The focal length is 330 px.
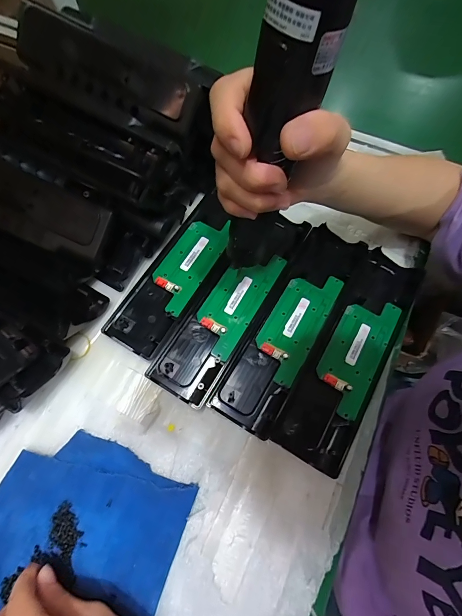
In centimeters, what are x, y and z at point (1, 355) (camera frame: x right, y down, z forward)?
(-21.1, 4.4, 30.1)

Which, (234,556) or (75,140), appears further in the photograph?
(75,140)

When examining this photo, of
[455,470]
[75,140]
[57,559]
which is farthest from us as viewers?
[75,140]

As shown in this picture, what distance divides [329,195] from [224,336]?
16.9 cm

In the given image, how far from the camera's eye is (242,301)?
362 millimetres

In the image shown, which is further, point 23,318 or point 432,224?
point 432,224

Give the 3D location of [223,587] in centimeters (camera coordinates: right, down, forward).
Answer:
(-0.6, 23.5, 27.5)

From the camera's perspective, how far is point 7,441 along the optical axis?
0.313 m

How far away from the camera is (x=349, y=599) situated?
0.394 metres

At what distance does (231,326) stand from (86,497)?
0.678ft

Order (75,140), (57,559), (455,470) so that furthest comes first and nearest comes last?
(75,140)
(57,559)
(455,470)

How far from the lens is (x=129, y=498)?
294mm

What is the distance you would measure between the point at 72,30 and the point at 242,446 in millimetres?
475

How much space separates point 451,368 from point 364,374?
7.5 cm

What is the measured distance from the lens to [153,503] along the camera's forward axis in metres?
0.292

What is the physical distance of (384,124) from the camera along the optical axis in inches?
24.20

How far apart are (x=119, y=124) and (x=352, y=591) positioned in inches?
23.46

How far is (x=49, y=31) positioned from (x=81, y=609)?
0.553m

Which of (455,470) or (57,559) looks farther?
(57,559)

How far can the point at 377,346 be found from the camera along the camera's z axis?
34.6 centimetres

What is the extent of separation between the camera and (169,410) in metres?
0.330

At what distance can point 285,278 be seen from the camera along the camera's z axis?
0.375 m

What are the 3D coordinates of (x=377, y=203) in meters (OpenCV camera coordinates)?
(0.135, -0.097, 0.302)
